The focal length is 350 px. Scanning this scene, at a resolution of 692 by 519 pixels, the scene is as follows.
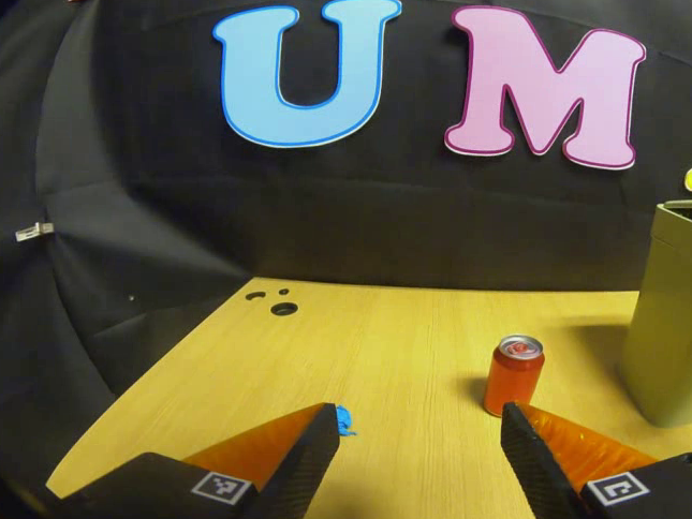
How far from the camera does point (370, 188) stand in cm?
58.9

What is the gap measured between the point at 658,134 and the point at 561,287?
40.9 centimetres

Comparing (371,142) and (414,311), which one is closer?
(371,142)

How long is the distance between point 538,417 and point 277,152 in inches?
23.18

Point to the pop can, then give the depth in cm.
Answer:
[514,373], 32.3 cm

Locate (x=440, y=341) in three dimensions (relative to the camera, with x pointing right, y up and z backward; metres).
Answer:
(0.152, -0.155, -0.535)

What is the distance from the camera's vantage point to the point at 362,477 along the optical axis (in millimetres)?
297

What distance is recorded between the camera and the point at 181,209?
675 mm

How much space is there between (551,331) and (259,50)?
777mm

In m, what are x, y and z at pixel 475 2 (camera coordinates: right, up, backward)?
(0.182, 0.488, -0.386)

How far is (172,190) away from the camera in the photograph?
2.142ft

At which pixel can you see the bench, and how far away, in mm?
[394, 505], 256 mm

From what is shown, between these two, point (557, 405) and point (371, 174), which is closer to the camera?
point (557, 405)

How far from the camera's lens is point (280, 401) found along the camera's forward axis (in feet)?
1.386

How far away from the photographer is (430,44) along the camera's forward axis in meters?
0.444

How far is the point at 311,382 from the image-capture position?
0.462m

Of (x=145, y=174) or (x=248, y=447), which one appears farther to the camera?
(x=145, y=174)

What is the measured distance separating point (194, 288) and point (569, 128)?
850mm

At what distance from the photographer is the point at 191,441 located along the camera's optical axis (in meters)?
0.344
